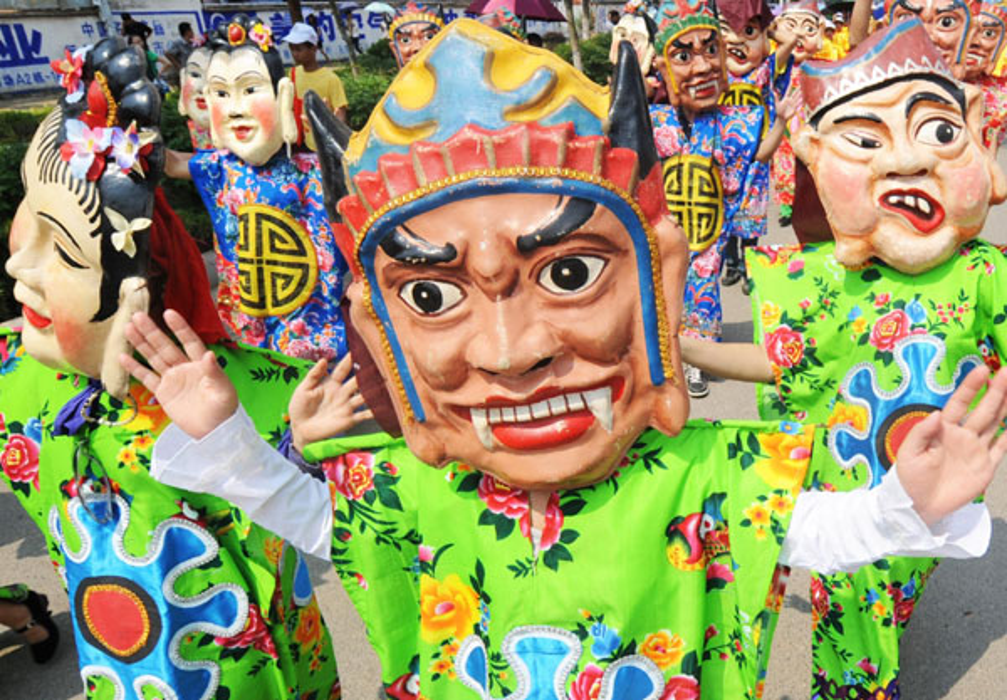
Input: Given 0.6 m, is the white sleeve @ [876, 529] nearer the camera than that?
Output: no
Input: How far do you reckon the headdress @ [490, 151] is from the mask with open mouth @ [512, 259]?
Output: 0.13 m
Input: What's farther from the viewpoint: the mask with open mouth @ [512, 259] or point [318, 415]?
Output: point [318, 415]
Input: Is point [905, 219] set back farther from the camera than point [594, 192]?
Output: yes
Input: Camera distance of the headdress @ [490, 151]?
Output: 1.47 m
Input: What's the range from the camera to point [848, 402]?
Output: 2.17 m
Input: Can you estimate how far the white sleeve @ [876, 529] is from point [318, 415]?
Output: 0.79 m
